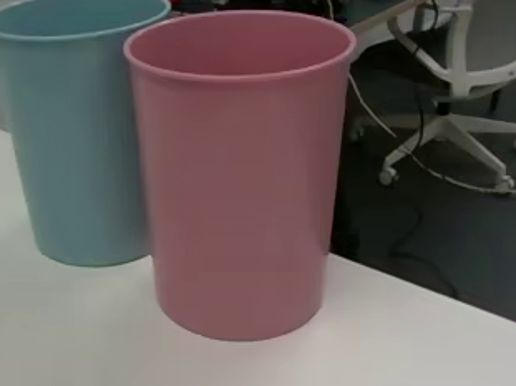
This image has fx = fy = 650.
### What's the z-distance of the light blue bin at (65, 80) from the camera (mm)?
Approximately 520 millimetres.

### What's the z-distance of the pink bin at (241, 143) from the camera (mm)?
Approximately 425 millimetres.

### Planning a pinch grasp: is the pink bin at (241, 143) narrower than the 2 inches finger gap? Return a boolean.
False

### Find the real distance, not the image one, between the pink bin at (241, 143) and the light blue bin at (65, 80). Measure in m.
approx 0.175 metres

